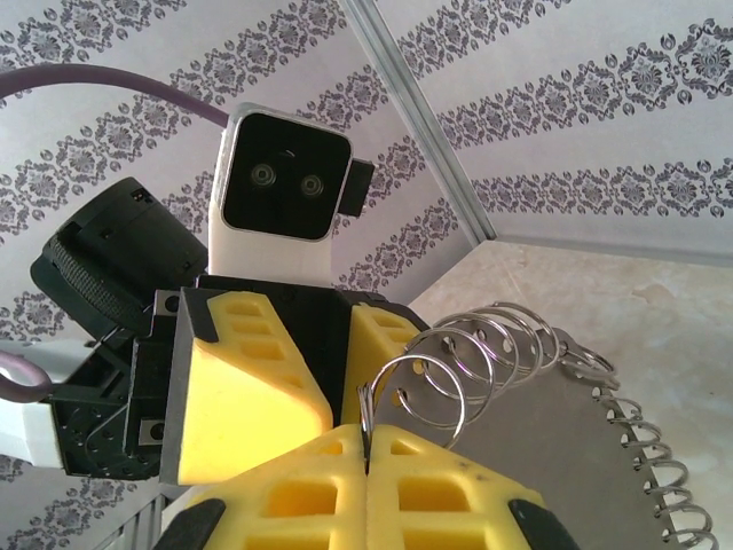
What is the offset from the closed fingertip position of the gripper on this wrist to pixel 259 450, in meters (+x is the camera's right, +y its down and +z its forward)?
(-0.024, 0.002, 0.006)

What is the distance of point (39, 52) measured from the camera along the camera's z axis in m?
0.586

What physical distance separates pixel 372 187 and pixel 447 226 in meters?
0.170

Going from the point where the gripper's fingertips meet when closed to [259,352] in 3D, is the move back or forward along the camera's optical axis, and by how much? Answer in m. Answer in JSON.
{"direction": "forward", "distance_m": 0.020}

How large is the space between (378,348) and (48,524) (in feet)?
2.617

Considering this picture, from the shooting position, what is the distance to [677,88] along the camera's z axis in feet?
1.423

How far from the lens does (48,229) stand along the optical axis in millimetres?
619

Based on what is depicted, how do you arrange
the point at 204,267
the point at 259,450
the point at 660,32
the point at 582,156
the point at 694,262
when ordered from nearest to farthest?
1. the point at 259,450
2. the point at 204,267
3. the point at 660,32
4. the point at 694,262
5. the point at 582,156

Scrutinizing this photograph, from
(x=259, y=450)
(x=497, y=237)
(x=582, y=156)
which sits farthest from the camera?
(x=497, y=237)

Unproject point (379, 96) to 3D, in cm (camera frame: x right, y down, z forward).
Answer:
(2.2, -31.5, 77.4)

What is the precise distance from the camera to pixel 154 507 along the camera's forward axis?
2.319 feet

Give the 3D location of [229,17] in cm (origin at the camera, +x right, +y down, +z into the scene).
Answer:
(-20.5, -39.1, 66.7)

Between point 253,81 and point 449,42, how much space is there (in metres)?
0.300

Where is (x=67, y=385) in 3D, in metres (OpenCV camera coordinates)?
(-0.163, 0.058, 0.243)

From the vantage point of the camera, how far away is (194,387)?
0.339 feet

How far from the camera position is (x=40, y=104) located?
59.5 centimetres

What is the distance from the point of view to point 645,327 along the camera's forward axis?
0.462 metres

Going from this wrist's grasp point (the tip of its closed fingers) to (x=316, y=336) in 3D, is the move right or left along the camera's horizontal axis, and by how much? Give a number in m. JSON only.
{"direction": "left", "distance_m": 0.020}

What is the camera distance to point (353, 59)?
2.450ft

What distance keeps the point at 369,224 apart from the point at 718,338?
0.530m

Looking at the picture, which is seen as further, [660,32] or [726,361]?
[660,32]

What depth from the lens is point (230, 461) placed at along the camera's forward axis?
3.97 inches

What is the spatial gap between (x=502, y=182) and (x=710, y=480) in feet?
1.747

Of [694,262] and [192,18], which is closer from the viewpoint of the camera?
[694,262]

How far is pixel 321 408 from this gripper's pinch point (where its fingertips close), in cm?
1.3

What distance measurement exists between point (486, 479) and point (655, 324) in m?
0.477

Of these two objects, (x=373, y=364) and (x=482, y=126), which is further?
(x=482, y=126)
